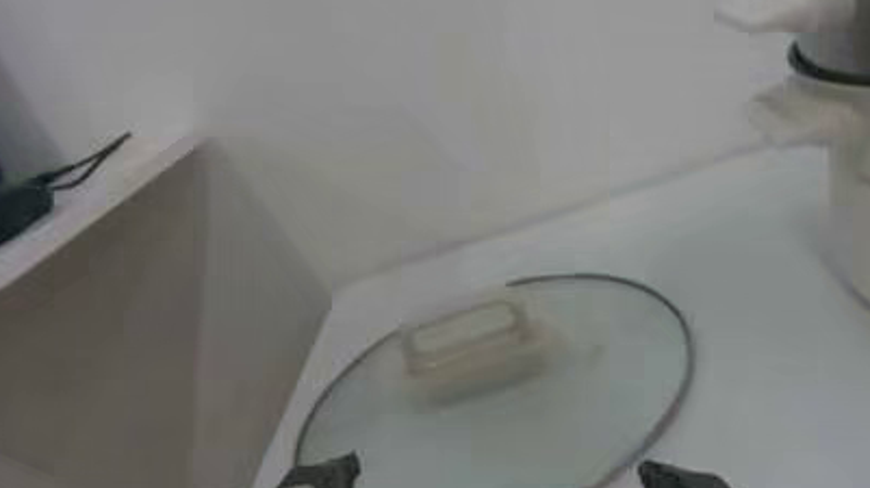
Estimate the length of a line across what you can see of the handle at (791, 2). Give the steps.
Physical span ≈ 6.7 cm
Edges: (718, 6), (855, 0)
Span in pixels = √((855 - 718)² + (6 - 0)²) = 137 px
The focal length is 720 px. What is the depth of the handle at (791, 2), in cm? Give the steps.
Distance from the camera = focal length × physical span / span in pixels = 720 × 6.7 / 137 = 35.2 cm
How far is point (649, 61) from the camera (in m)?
0.655
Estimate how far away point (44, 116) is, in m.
0.711
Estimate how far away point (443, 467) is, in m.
0.434
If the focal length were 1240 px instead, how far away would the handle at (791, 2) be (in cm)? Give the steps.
Distance from the camera = focal length × physical span / span in pixels = 1240 × 6.7 / 137 = 60.6 cm
